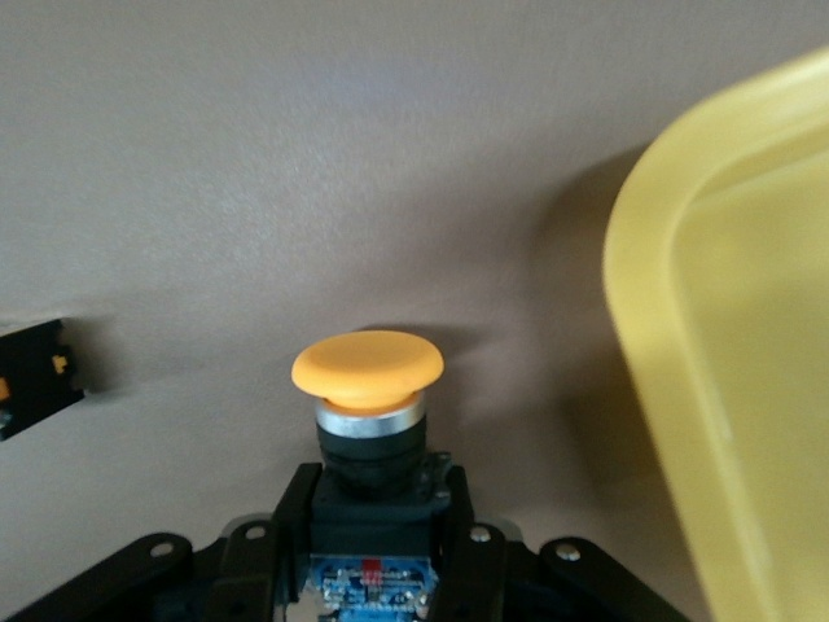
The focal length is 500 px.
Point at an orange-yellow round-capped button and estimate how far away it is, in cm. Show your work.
Location: (367, 372)
Edges: (292, 372), (441, 372)
Span in the image = 441 - 292 = 149 px
Actual span: about 3.9 cm
Distance from the camera = focal length * actual span / span in the image = 500 * 3.9 / 149 = 13.1 cm
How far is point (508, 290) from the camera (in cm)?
15.2
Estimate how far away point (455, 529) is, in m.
0.12
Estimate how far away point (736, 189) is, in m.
0.14
